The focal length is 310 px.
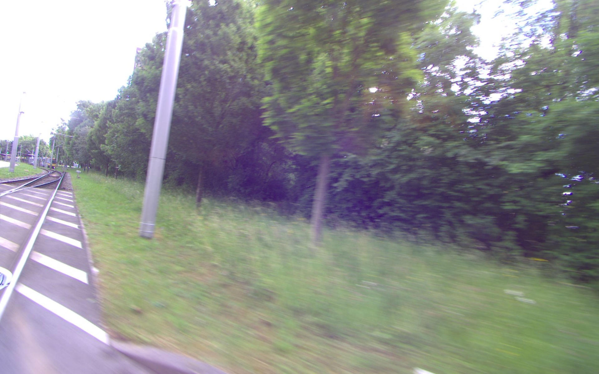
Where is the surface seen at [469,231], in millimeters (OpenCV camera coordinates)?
(4846, 991, 8875)

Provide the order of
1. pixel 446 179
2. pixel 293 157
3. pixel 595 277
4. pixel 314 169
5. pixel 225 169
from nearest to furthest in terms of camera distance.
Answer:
pixel 595 277
pixel 446 179
pixel 314 169
pixel 293 157
pixel 225 169

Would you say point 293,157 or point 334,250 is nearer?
point 334,250

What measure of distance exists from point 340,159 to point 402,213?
330 centimetres

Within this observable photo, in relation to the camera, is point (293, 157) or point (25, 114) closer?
point (293, 157)

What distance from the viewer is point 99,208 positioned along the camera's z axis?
11245 millimetres

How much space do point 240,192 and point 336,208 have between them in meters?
11.8

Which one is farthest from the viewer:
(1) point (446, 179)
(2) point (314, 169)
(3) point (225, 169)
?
(3) point (225, 169)

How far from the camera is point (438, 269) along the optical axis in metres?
6.14

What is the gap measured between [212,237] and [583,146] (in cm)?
868

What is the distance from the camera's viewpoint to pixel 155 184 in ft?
25.4

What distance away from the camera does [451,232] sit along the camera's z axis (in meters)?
9.32

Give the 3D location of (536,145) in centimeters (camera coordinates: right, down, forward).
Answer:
(653, -134, 855)

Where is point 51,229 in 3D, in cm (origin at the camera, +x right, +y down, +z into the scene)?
(-575, 77, 710)

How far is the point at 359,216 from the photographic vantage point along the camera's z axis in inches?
484

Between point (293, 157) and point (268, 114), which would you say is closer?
point (268, 114)

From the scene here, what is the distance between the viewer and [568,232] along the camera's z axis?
24.1ft

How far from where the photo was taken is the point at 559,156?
7.27 m

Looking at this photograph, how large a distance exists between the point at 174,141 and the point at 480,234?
12.0m

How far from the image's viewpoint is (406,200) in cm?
1074

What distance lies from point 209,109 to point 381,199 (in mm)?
7647

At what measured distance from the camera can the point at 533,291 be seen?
4980mm

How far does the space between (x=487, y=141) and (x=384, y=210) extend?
12.8 ft
